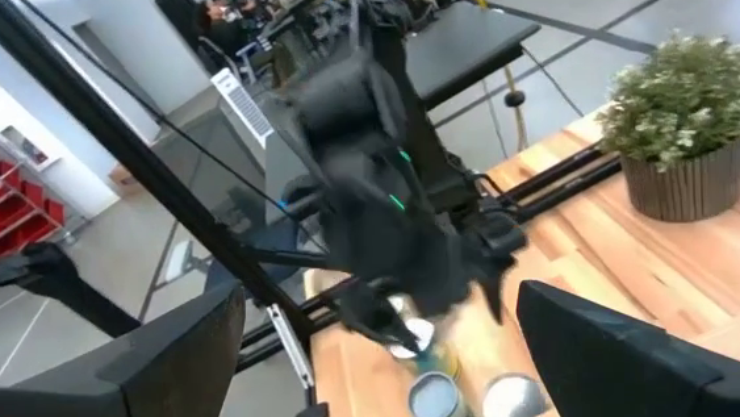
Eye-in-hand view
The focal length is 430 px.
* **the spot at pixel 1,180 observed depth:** 417.4 centimetres
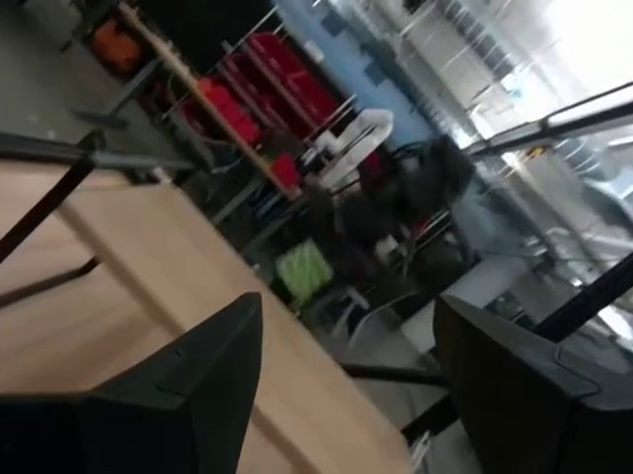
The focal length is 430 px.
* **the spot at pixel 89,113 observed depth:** 315.5 centimetres
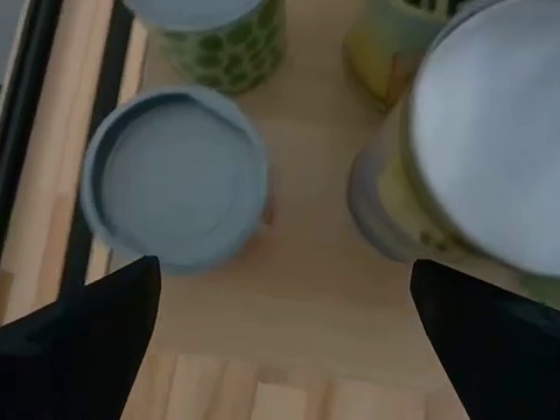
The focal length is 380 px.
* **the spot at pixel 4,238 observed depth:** 33.2 centimetres
